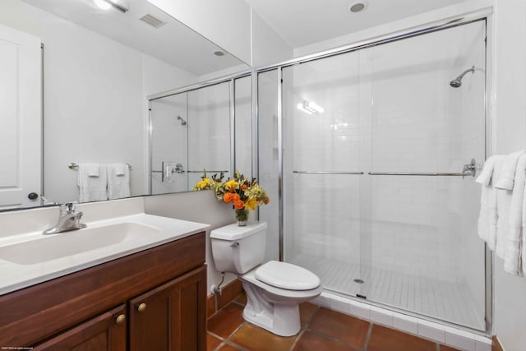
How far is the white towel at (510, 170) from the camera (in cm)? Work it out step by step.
Edge pixels: (517, 151), (502, 189)
True size ≈ 15.5 cm
Apparent size = √((517 - 502)² + (189 - 151)²) = 41 px
Focal length ≈ 240 px
Distance from the camera = focal length · true size / apparent size = 240 · 15.5 / 41 = 90.7 cm
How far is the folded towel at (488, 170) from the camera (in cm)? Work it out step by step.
Edge pixels: (499, 154), (482, 185)
True size ≈ 16.0 cm
Apparent size = √((499 - 482)² + (185 - 154)²) = 35 px
Distance from the camera = focal length · true size / apparent size = 240 · 16.0 / 35 = 109.7 cm
